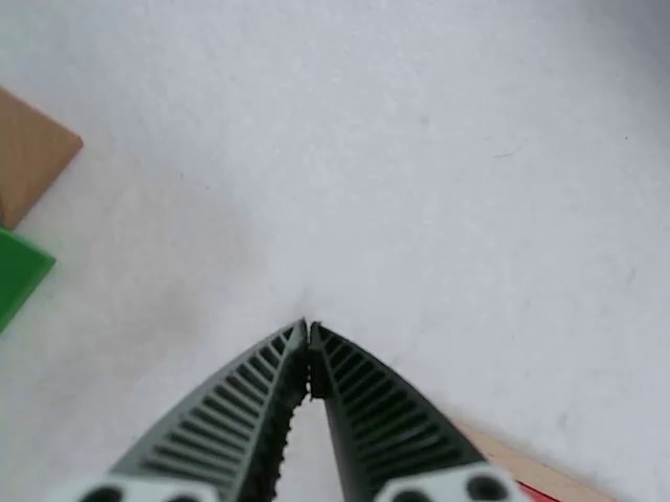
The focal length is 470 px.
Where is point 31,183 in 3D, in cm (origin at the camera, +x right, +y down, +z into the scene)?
(-9.1, -2.0, 14.2)

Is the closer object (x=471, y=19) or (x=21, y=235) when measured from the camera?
(x=21, y=235)

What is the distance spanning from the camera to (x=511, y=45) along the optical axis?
21.5cm

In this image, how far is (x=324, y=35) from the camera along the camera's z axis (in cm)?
18.7

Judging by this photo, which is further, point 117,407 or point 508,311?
point 508,311

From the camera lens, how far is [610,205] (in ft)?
0.718

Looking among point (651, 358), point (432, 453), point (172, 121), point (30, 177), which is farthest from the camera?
point (651, 358)

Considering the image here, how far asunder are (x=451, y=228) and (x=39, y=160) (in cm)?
14.6

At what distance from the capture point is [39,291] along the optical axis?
144mm

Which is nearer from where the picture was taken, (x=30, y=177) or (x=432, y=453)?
(x=432, y=453)

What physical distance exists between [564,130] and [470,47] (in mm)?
58

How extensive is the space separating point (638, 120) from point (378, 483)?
233mm

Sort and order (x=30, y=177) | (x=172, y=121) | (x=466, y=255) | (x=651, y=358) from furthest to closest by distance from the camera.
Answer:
(x=651, y=358), (x=466, y=255), (x=172, y=121), (x=30, y=177)

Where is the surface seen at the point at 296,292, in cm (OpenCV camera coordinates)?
(-1.4, 1.5, 16.9)

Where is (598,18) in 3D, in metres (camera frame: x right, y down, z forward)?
(0.131, -0.115, 0.234)

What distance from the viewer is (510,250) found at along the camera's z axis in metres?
0.199

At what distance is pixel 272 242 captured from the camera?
16.9 cm

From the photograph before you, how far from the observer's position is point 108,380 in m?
0.146

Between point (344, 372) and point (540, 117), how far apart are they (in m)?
0.166

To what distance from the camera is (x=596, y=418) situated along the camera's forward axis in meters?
0.200

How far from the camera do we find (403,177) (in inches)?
7.42

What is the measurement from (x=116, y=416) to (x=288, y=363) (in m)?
0.072

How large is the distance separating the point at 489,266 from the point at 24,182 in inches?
6.58
